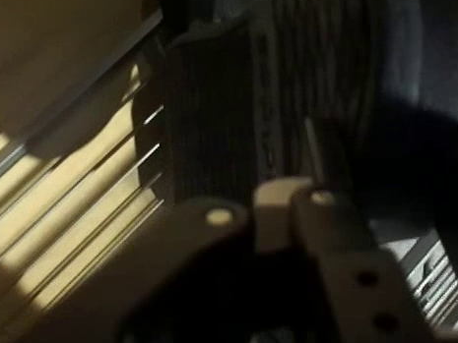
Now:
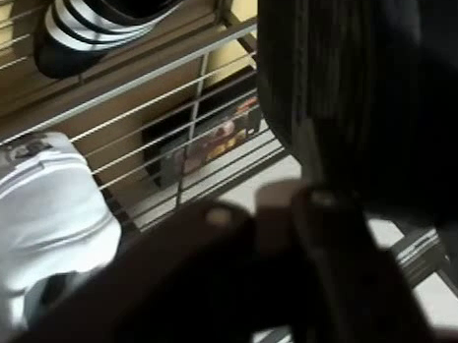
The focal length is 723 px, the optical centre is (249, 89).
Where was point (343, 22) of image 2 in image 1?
moved
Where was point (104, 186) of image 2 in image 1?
hidden
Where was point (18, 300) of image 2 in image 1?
out of view
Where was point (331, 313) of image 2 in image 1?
on the gripper
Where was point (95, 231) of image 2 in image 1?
out of view
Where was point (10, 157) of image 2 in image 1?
out of view
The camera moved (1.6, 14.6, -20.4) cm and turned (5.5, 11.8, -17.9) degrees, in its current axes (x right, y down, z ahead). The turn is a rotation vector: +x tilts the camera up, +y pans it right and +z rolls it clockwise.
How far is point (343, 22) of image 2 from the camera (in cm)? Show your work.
Same point in image 1: it moved, so can't triangulate
Estimated depth ≈ 14.3 cm
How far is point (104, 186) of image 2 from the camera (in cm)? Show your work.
Same point in image 1: hidden, so can't triangulate
Estimated depth ≈ 106.3 cm
